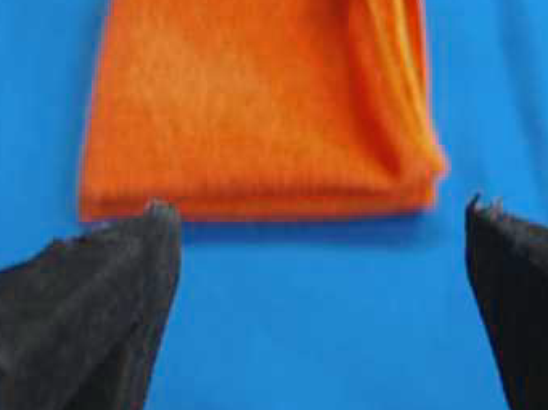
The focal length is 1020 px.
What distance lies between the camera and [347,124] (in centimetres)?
41.0

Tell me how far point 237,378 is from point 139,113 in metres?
0.120

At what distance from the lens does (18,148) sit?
0.432m

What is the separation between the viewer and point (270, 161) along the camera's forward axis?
41.1 cm

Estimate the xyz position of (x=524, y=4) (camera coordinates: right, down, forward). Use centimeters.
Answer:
(11.9, -9.5, 48.2)

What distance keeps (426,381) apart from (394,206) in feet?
0.239

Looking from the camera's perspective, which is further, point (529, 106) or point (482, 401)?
point (529, 106)

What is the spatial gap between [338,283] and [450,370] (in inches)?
2.12

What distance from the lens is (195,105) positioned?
42.2 centimetres

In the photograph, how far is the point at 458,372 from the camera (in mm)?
367

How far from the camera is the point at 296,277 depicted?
39.3 centimetres

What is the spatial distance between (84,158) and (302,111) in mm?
91

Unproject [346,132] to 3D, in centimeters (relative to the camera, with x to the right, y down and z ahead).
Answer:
(2.9, -2.9, 40.9)

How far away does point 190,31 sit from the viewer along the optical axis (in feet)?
1.457

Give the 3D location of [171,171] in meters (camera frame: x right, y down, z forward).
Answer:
(-0.041, -0.013, 0.406)

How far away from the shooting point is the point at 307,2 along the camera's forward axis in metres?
0.452

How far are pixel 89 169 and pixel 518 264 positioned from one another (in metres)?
0.296

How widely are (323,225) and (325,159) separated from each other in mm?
26

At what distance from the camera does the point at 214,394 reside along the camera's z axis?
14.31 inches
